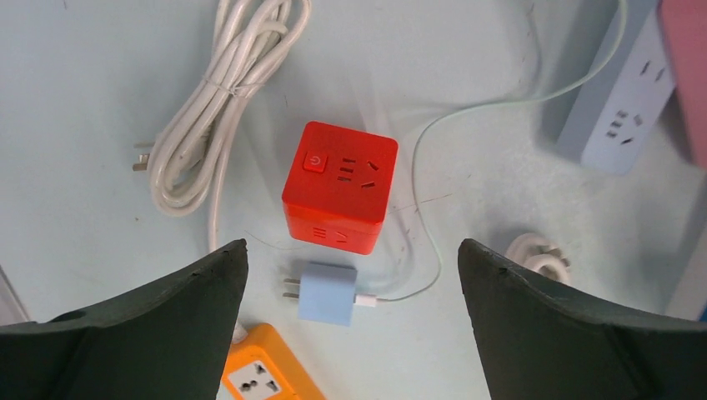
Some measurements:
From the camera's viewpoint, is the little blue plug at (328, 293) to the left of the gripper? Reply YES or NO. YES.
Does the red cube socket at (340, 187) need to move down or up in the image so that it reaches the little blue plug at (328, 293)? down
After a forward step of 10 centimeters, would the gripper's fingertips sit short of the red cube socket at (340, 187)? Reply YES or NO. NO.
